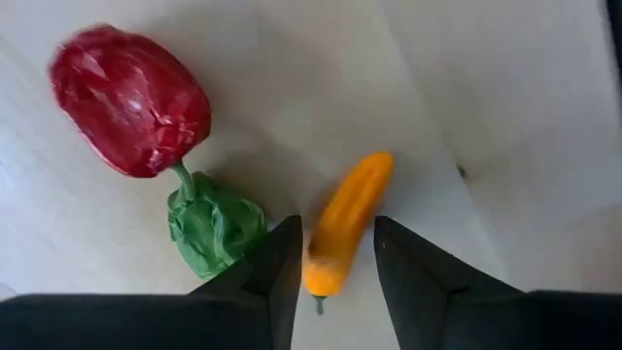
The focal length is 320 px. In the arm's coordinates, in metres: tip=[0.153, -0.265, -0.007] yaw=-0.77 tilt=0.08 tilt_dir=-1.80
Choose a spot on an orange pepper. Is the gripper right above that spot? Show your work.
Orange pepper: at (346, 219)
Where the gripper would land: (342, 232)
Offset right in the image ≈ 0.000 m
Offset up in the image ≈ 0.007 m
Image right, in the arm's axes = (cos(yaw), sin(yaw)) = (cos(-0.77), sin(-0.77)) = (0.718, -0.696)
Image up, in the arm's axes = (-sin(yaw), cos(yaw)) = (0.696, 0.718)
Move = offset right × image right + offset up × image up = 0.000 × (0.718, -0.696) + 0.007 × (0.696, 0.718) = (0.005, 0.005) m
New position = tip + move = (0.153, -0.265) + (0.005, 0.005) = (0.158, -0.260) m
Distance to move = √(0.005² + 0.005²) = 0.007 m
Lined up (within 0.02 m)? 0.007 < 0.02, so yes
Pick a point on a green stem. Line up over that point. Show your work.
Green stem: at (183, 176)
Where the gripper would land: (342, 232)
Offset right in the image ≈ -0.047 m
Offset up in the image ≈ 0.027 m
Image right, in the arm's axes = (cos(yaw), sin(yaw)) = (cos(-0.77), sin(-0.77)) = (0.718, -0.696)
Image up, in the arm's axes = (-sin(yaw), cos(yaw)) = (0.696, 0.718)
Move = offset right × image right + offset up × image up = -0.047 × (0.718, -0.696) + 0.027 × (0.696, 0.718) = (-0.015, 0.052) m
New position = tip + move = (0.153, -0.265) + (-0.015, 0.052) = (0.138, -0.213) m
Distance to move = √((-0.015)² + 0.052²) = 0.054 m
Lined up before the move (within 0.02 m)? 0.054 ≥ 0.02, so no
